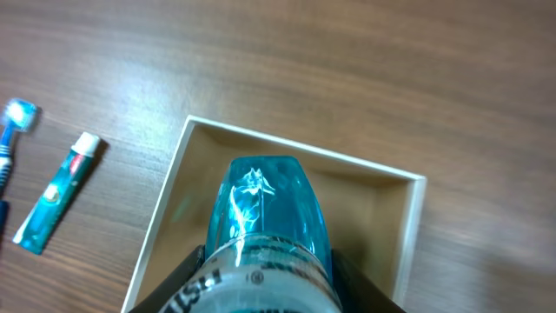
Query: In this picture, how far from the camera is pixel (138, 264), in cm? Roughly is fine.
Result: 20 cm
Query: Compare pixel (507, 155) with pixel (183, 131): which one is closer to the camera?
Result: pixel (183, 131)
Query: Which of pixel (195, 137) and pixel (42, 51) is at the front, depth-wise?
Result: pixel (195, 137)
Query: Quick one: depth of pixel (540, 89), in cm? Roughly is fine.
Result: 32 cm
